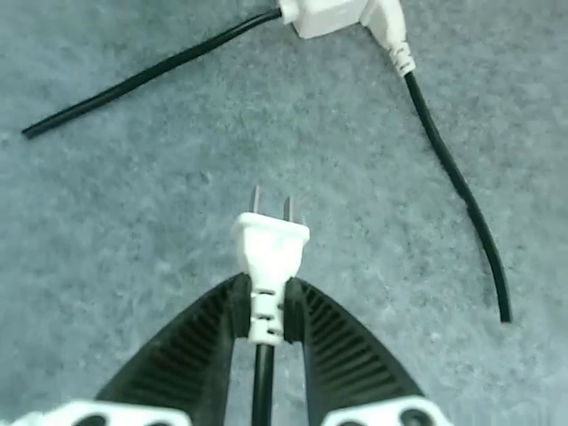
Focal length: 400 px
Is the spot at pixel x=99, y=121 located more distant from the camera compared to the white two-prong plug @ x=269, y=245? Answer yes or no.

Yes

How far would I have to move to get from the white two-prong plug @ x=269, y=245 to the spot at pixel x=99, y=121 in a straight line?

About 0.114 metres

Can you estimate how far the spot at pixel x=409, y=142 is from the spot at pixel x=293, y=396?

About 0.134 metres

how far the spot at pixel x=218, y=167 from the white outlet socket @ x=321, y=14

About 0.086 metres

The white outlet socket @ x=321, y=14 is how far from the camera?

About 0.187 metres

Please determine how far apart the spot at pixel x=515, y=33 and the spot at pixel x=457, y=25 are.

About 0.033 metres

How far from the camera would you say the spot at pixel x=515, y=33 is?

About 0.217 metres

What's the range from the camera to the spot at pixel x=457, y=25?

About 0.215 metres

